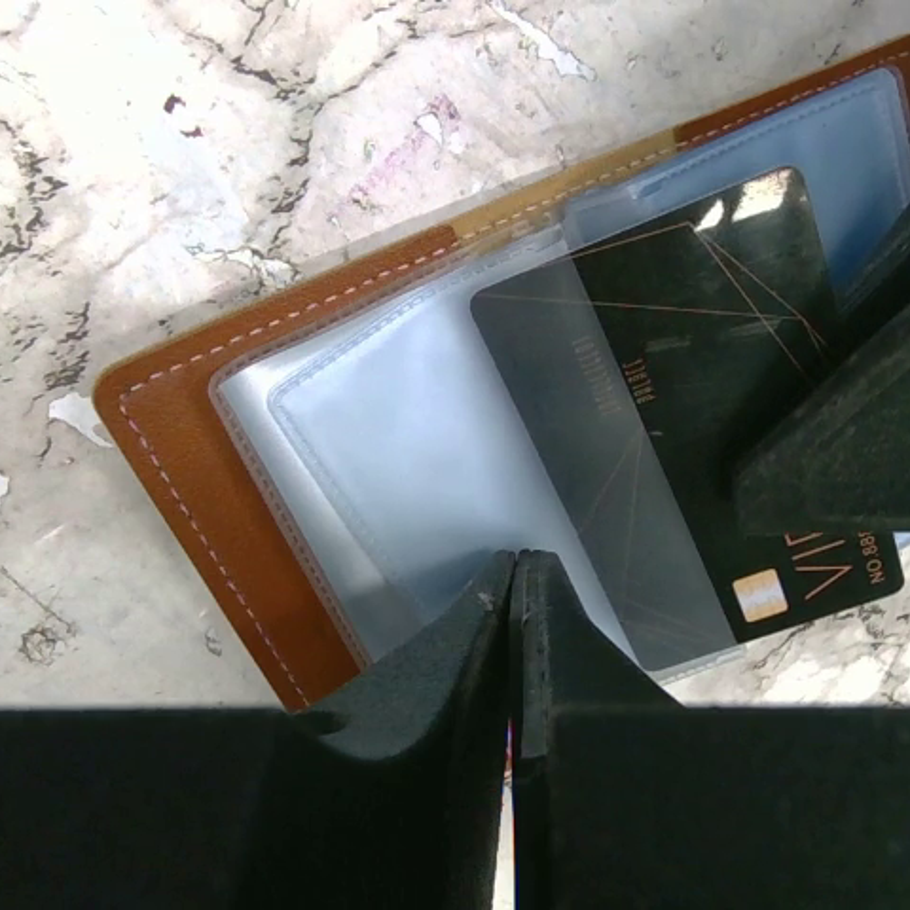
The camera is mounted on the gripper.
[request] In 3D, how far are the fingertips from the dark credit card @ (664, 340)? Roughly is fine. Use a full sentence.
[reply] From the end effector fingertips to the dark credit card it is 5 cm.
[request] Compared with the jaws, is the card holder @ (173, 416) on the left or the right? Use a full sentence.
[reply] The card holder @ (173, 416) lies to the gripper's left.
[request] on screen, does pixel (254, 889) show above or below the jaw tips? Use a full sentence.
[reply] In the image, pixel (254, 889) is below the jaw tips.
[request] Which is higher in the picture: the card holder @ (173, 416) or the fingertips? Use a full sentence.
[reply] The card holder @ (173, 416) is higher in the picture.
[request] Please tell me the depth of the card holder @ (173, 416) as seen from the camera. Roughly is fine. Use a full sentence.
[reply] The camera depth at the card holder @ (173, 416) is 12 cm.
